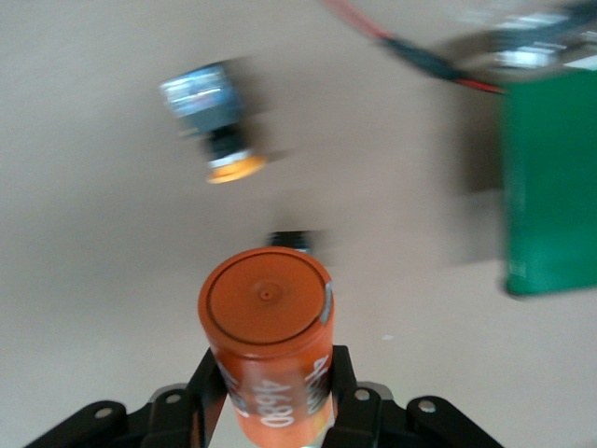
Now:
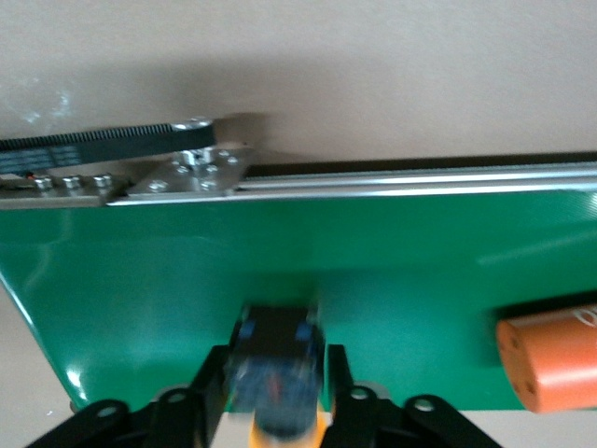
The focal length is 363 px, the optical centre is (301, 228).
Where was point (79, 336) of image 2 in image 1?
[577, 206]
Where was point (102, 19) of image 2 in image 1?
out of view
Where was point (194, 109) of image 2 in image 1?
out of view
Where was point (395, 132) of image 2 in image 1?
out of view
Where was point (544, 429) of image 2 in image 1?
out of view
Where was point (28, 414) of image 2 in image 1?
[363, 343]
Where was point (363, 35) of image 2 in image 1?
out of view
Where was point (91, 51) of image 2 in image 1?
out of view
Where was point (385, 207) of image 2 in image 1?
out of view
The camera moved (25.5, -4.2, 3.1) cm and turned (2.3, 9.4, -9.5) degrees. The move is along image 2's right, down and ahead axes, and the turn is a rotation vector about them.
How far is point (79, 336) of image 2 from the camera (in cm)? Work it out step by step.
Match in image 1: (577, 206)
Lens distortion: small
Corrected for the turn = (577, 206) rotated by (-2.3, -9.4, 9.5) degrees = (492, 259)
Parallax in x = 492 - 79 = 413 px
Pixels from centre = 492 - 301 = 191 px
Depth = (focal length * move right - pixels from centre * move ahead) / parallax = (363 * 25.5 - 191 * 3.1) / 413 = (9256.5 - 592.1) / 413 = 8664.4 / 413 = 21.0 cm
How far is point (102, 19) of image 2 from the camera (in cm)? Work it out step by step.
Match in image 1: out of view, so can't triangulate
Estimated depth ~ 18.8 cm
